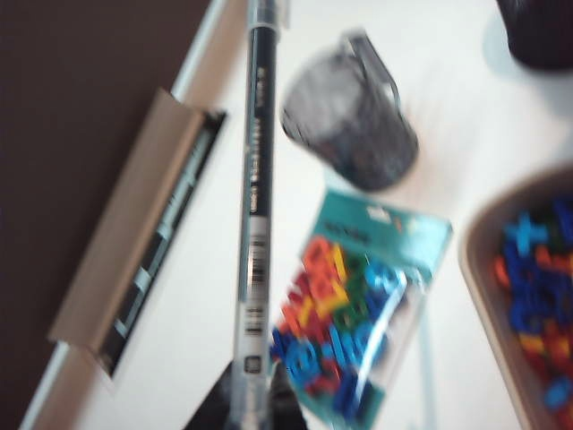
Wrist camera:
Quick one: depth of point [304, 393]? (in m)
0.337 meters
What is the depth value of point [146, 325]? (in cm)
51.0 centimeters
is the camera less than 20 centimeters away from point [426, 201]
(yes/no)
no
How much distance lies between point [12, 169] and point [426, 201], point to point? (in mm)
482 millimeters
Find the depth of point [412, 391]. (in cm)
29.0 centimeters
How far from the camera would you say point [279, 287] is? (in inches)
15.6 inches
